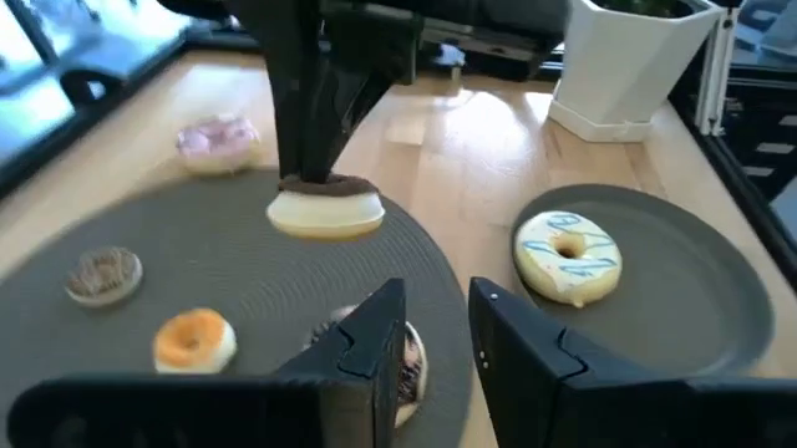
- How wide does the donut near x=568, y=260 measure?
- Approximately 80 mm
